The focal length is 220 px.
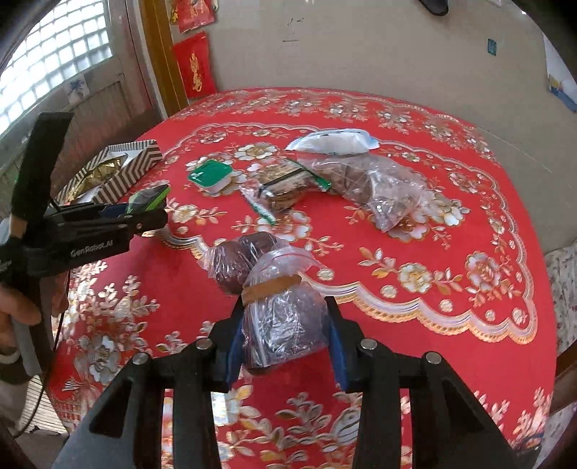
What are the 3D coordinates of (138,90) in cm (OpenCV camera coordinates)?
(-52.3, -54.2, 51.3)

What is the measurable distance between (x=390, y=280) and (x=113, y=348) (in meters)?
0.240

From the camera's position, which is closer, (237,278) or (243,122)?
(237,278)

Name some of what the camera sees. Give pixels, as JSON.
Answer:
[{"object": "glass-block window", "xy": [50, 58]}]

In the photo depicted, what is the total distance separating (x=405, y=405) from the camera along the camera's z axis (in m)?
0.097

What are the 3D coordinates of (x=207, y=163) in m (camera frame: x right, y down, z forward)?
(-0.098, -0.099, 0.252)

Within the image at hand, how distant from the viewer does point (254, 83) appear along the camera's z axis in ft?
1.862

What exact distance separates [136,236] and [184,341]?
14.3 centimetres

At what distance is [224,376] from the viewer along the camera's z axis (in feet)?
0.207

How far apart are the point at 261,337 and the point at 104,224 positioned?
13.6cm

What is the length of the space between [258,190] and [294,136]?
15.6cm

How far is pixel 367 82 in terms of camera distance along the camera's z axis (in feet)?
1.482

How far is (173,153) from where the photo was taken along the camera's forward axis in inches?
12.86

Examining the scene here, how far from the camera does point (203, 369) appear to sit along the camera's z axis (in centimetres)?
6.3

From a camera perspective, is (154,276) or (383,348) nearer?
(383,348)

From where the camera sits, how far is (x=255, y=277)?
0.102 metres

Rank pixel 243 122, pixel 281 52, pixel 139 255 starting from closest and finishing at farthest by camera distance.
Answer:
1. pixel 139 255
2. pixel 243 122
3. pixel 281 52

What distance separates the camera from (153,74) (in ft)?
1.692
